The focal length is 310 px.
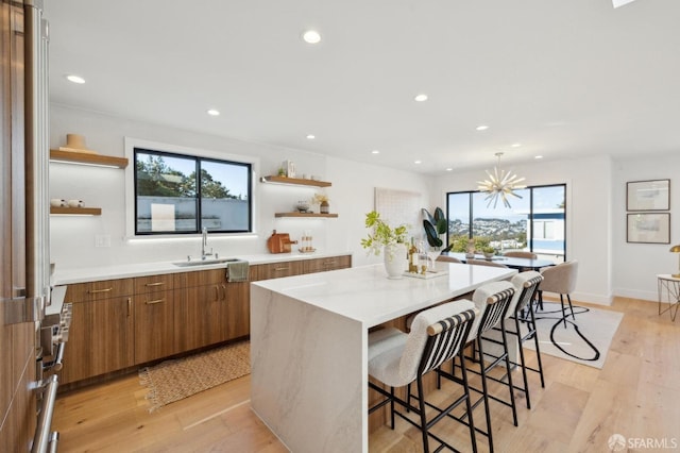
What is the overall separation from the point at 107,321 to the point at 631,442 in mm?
3920

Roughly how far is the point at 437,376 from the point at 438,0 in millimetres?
2623

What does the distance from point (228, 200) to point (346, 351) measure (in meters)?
3.12

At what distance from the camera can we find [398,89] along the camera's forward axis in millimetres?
2582

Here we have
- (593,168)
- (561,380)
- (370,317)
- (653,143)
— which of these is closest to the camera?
(370,317)

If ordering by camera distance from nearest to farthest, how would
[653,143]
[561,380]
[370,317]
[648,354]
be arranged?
[370,317], [561,380], [648,354], [653,143]

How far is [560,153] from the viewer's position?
16.3 feet

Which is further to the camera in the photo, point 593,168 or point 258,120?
point 593,168

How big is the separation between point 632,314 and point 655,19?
4.57 m

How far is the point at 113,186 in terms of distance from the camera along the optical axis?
10.4ft

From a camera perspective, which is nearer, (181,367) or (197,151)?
(181,367)

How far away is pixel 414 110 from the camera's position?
9.95 feet

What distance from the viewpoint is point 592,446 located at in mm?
1915

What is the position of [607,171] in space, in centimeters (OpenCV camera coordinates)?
(436, -89, 504)

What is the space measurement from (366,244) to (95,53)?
7.36 ft

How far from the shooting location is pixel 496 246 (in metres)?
6.46

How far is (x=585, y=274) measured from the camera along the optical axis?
5.26 m

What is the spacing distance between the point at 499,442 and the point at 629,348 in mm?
2561

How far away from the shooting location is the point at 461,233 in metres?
7.06

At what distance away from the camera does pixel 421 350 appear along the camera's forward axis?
141 cm

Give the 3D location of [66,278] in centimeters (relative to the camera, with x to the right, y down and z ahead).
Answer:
(-221, 42, 250)

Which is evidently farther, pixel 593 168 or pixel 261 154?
pixel 593 168

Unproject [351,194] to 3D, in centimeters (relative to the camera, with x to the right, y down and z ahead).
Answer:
(20, -58, 554)
